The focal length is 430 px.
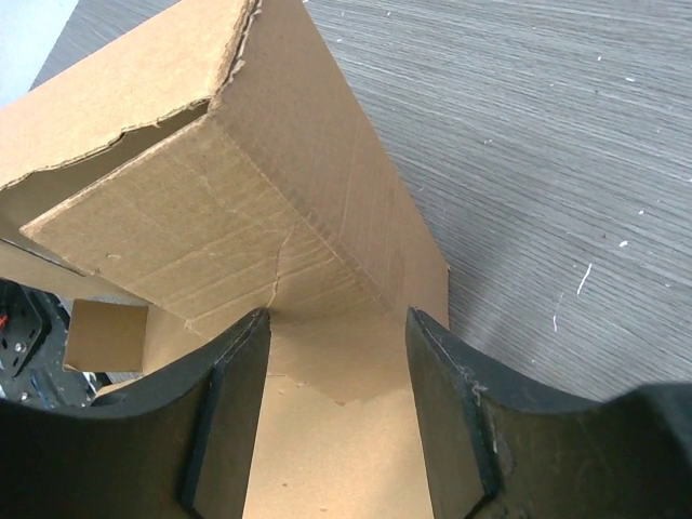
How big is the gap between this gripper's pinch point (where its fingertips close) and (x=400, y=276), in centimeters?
3.5

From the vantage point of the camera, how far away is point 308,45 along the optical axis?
131 mm

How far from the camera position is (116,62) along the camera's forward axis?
13.0cm

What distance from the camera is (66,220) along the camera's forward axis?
0.108m

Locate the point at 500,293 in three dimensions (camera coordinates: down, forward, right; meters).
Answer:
(0.016, 0.231, 0.087)

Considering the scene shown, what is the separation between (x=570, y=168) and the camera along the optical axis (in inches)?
9.02

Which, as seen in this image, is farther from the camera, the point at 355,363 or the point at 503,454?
the point at 355,363

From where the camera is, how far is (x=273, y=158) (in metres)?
0.102

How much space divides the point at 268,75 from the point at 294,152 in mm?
20

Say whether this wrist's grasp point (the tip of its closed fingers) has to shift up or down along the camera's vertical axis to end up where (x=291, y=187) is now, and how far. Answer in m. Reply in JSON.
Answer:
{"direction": "up", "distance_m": 0.037}

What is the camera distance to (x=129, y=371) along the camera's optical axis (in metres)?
0.345

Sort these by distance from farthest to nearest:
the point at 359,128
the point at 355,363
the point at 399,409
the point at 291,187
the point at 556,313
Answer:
the point at 399,409 → the point at 556,313 → the point at 355,363 → the point at 359,128 → the point at 291,187

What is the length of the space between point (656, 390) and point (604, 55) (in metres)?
0.265

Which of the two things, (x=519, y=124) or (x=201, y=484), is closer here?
(x=201, y=484)

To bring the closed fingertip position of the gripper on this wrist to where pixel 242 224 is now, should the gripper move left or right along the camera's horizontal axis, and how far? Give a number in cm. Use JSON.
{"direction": "left", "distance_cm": 2.4}

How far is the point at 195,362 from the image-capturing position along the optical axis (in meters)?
0.096

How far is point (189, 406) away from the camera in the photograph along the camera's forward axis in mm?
74

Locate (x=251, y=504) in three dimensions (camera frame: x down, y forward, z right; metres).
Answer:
(0.155, 0.272, -0.057)

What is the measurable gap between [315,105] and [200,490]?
0.341 ft

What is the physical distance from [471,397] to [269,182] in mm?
65

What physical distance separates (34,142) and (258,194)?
77 mm

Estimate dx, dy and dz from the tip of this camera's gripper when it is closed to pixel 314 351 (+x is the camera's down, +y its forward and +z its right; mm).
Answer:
(18, 26, -9)

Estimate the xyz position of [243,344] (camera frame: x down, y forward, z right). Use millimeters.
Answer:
(21, 113, -26)

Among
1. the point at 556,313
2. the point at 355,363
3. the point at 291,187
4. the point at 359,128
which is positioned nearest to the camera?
the point at 291,187

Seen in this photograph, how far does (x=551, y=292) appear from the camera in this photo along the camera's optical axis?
21.9cm

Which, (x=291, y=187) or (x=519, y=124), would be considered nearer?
(x=291, y=187)

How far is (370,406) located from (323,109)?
178mm
